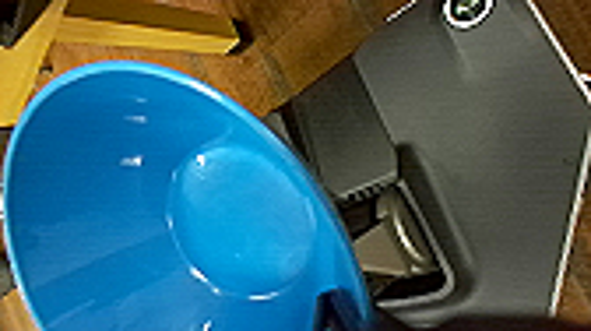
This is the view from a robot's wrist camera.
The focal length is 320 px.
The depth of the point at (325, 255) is 5.5 inches.
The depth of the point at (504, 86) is 15.9 inches.
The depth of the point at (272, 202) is 6.6 inches.
